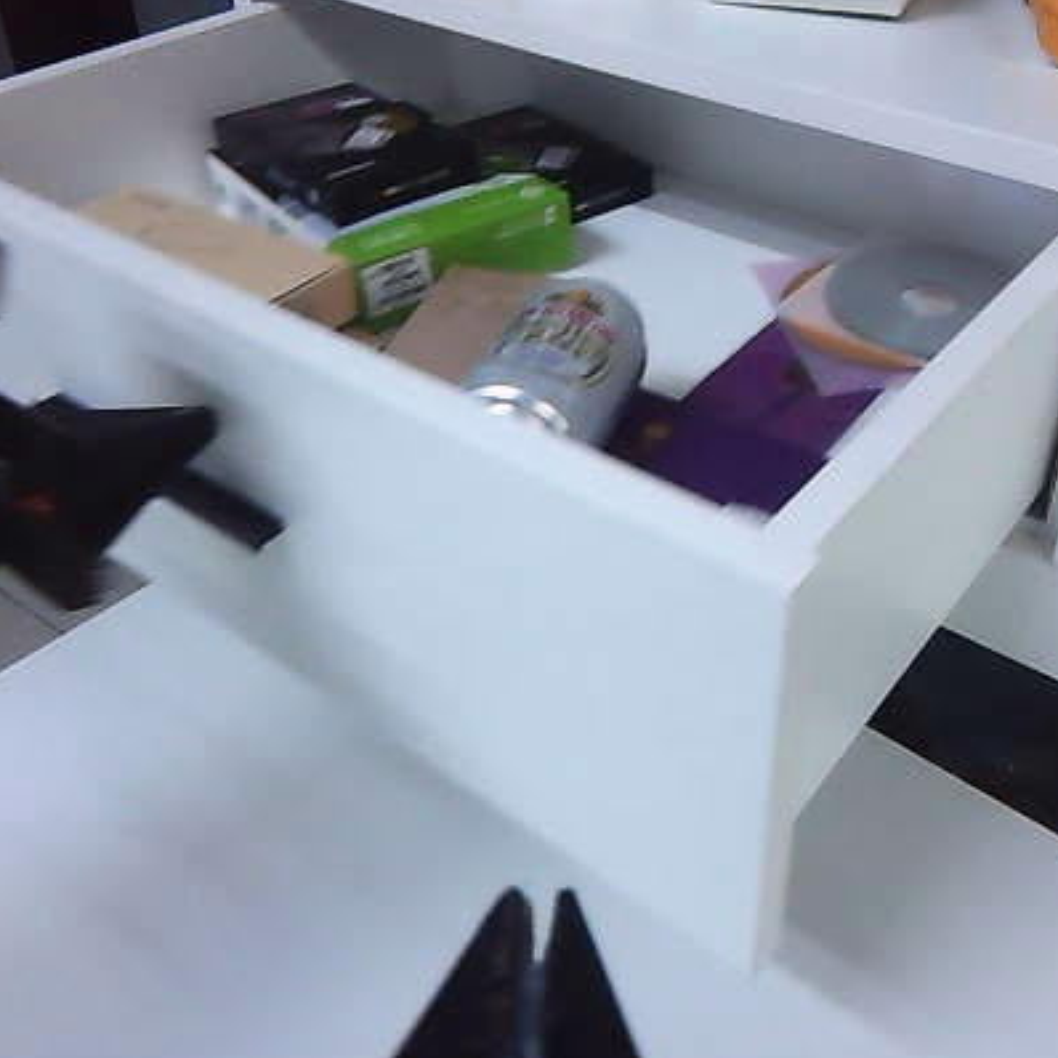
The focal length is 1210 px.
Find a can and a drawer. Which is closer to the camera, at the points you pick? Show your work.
Can: at (562, 370), depth ~ 55.0 cm
Drawer: at (644, 665), depth ~ 37.5 cm
Comparison: 37.5 < 55.0
Closer: drawer
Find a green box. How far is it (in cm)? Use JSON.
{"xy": [503, 224], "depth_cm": 67.6}
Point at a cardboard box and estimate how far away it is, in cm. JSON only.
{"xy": [307, 280], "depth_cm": 58.4}
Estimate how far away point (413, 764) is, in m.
0.645
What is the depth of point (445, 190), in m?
0.708
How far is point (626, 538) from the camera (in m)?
0.348
